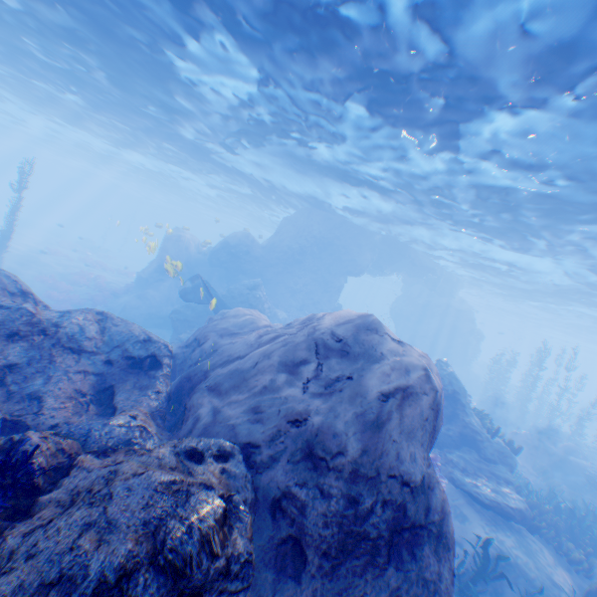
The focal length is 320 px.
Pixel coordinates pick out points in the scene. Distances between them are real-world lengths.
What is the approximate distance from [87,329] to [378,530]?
20.9ft

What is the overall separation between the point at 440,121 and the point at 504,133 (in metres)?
2.07

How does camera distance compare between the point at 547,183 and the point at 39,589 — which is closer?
the point at 39,589

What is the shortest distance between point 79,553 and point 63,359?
476 centimetres

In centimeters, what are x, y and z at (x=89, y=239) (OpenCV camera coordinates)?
(-3009, -859, 4608)

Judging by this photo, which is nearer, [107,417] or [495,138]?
[107,417]

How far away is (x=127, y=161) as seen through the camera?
127 feet

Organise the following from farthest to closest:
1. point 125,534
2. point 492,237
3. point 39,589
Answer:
1. point 492,237
2. point 125,534
3. point 39,589

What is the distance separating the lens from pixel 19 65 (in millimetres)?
19697

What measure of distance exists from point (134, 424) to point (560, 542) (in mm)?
13935

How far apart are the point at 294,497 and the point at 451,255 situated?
2830cm

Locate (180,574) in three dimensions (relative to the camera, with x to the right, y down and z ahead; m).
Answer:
(-0.85, 1.99, 2.36)

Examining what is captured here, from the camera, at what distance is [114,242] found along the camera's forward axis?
78.7 metres

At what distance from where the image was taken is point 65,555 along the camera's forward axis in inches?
88.3

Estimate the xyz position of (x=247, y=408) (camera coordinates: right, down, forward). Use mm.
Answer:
(-797, 1707, 5024)

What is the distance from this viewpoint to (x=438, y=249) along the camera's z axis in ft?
90.1

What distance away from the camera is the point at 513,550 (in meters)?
9.17

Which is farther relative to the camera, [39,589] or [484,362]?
[484,362]

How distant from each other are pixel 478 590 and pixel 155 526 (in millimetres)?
9852

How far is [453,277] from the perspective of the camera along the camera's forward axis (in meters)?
35.3

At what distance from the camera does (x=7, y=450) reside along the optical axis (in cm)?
343

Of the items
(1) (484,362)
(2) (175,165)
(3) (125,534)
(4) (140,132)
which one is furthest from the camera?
(1) (484,362)

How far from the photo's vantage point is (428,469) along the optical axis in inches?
174
